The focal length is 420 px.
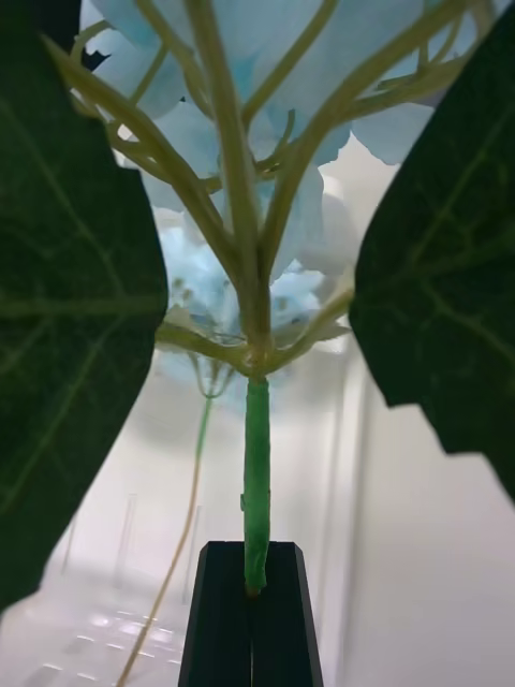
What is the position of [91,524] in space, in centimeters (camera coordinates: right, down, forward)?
(-14.0, 15.5, 35.9)

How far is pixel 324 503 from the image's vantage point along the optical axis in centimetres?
33.3

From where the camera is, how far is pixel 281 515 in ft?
1.10

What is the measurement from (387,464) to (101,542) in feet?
0.81

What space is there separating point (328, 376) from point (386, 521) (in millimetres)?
123

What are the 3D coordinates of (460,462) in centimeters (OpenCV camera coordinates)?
(16.3, 9.4, 33.1)

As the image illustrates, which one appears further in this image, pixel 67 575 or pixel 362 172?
pixel 362 172

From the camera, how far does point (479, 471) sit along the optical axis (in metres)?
0.33

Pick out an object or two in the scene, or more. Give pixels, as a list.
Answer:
- blue hydrangea [215, 141]

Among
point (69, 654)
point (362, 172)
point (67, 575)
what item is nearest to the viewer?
point (69, 654)

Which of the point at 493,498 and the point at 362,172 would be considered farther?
the point at 362,172

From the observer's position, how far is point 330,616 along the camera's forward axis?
0.31m

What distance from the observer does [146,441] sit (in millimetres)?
371

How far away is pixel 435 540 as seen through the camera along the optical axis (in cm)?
31.9

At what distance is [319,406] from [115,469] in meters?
0.19

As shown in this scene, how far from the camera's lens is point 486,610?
0.30 meters

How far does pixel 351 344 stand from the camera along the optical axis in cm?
34.1

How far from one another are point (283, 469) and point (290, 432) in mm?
31
